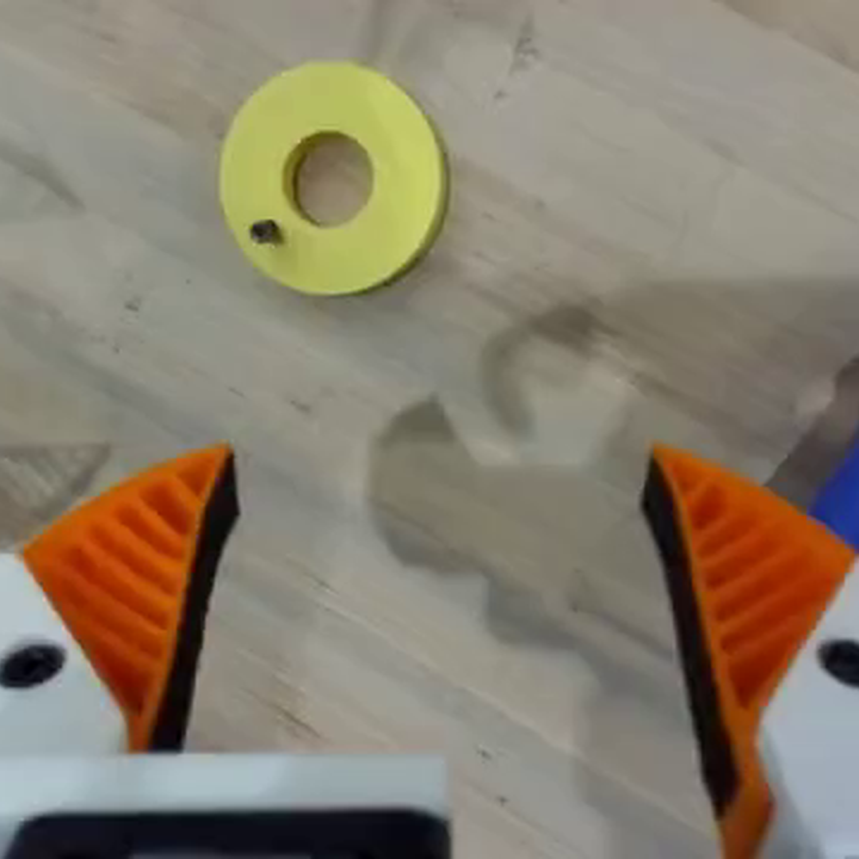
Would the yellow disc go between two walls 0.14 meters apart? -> yes
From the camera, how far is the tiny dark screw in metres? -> Somewhere near 0.341 meters.
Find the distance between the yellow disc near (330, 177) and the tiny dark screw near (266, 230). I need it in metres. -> Somewhere around 0.037 meters.
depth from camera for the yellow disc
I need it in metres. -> It's 0.354 meters away.
